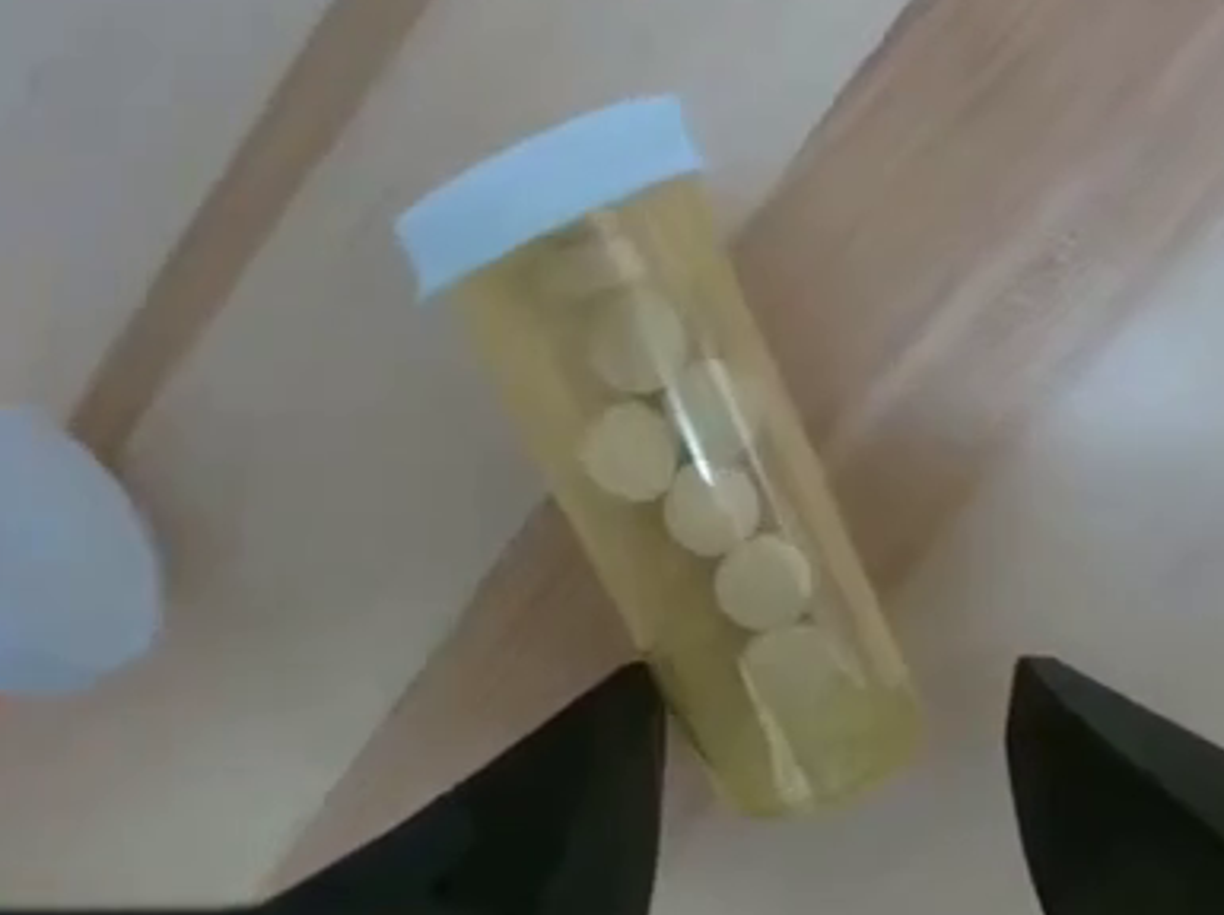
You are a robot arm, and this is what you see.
| the yellow medicine bottle located at (666, 459) width estimate | 2 cm |
| the yellow medicine bottle located at (666, 459) depth estimate | 9 cm |
| the yellow medicine bottle located at (666, 459) end-to-end length | 6 cm |
